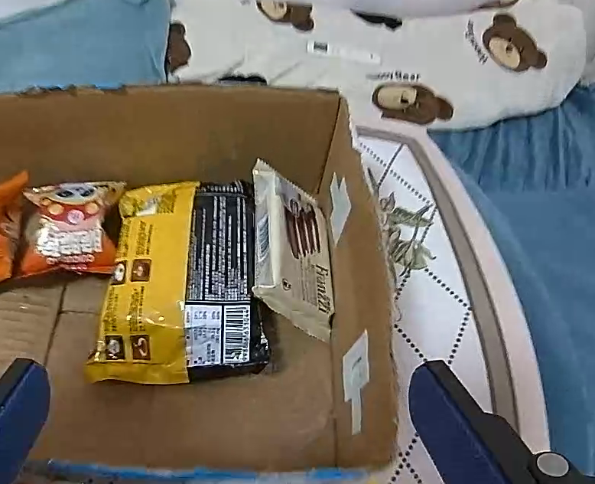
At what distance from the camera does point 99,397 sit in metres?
0.28

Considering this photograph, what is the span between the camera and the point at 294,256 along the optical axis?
1.014ft

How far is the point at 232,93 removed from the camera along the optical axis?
30.9 cm

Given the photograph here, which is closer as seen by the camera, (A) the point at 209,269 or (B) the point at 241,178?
(A) the point at 209,269

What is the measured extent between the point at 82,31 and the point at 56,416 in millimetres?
957

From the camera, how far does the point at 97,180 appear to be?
0.36 metres

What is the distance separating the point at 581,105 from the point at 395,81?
1.687ft

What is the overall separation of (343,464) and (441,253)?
19.4 centimetres

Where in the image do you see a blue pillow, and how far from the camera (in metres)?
(48, 42), 0.931 metres

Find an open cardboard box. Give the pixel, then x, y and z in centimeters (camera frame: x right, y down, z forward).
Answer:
(369, 387), at (3.9, 7.4, 23.5)

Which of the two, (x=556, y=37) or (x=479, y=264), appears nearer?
(x=479, y=264)

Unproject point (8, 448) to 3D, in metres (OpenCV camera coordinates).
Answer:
(-0.056, 0.042, 0.075)

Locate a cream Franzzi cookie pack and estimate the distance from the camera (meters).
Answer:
(297, 249), 0.315 meters

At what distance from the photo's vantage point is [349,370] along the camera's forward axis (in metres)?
0.27

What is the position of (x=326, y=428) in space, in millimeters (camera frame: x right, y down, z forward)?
(21, 119, 288)

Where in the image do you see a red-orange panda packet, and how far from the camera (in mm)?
(71, 226), 304 mm

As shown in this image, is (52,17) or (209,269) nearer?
(209,269)

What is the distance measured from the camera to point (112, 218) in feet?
1.09

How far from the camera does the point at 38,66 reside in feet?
3.02

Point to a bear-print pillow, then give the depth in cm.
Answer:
[385,57], 98.3 cm

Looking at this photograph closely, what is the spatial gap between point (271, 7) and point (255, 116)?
0.82 metres

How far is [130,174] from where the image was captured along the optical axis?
1.172 ft
